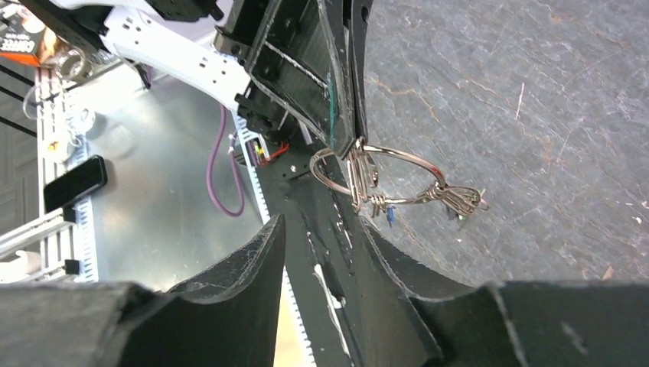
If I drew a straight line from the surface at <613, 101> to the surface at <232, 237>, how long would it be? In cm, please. 64.4
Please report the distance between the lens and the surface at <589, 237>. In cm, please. 45.3
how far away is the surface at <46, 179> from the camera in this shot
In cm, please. 70.6
